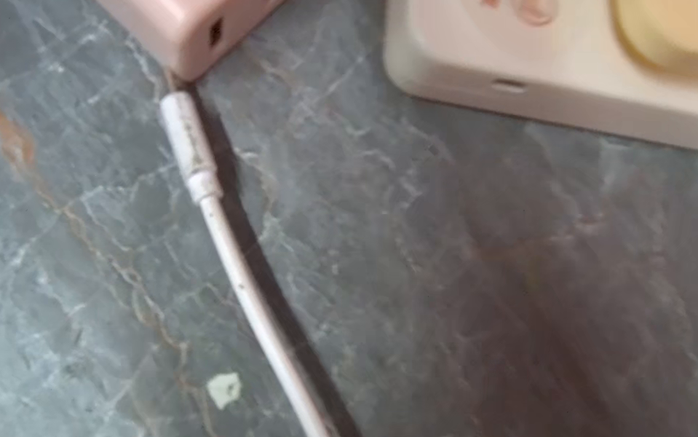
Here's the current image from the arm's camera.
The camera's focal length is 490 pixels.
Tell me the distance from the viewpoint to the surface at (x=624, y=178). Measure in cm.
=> ~14.6 centimetres
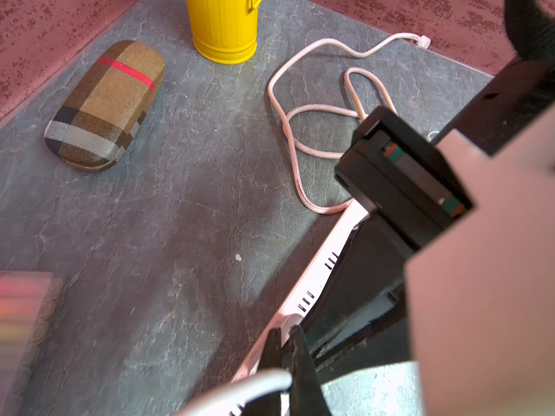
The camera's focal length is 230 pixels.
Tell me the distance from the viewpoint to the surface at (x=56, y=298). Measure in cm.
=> ~20.2 centimetres
